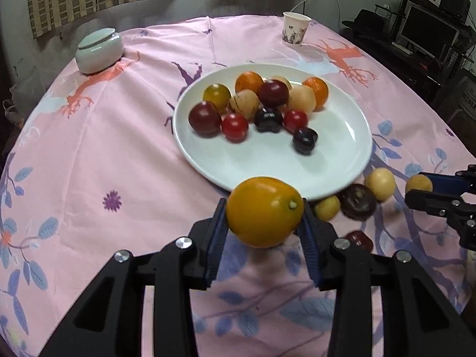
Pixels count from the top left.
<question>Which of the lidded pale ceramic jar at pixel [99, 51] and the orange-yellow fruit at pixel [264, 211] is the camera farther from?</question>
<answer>The farther one is the lidded pale ceramic jar.</answer>
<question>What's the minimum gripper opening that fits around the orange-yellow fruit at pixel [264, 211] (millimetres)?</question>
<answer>About 36 millimetres across.</answer>
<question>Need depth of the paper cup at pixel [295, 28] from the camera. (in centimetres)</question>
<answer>Its depth is about 45.6 centimetres.</answer>
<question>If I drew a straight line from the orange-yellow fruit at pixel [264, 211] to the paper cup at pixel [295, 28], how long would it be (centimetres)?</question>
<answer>I'd say 49.4 centimetres.</answer>
